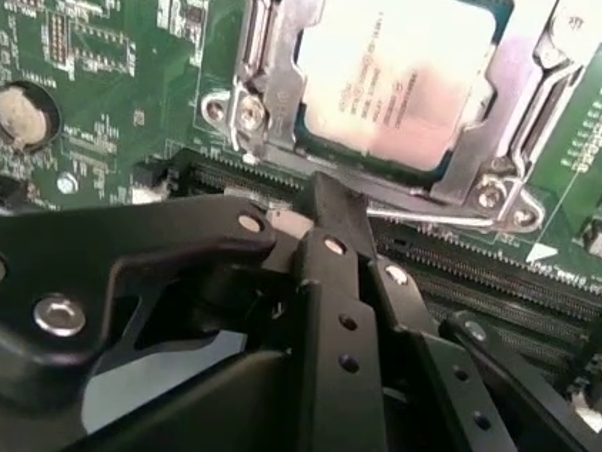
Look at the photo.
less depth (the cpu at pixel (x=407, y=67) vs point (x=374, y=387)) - point (x=374, y=387)
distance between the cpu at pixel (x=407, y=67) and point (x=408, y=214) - 2 in
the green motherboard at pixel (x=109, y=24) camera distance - 7 in
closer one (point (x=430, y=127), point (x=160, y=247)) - point (x=160, y=247)
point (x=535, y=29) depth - 5 in
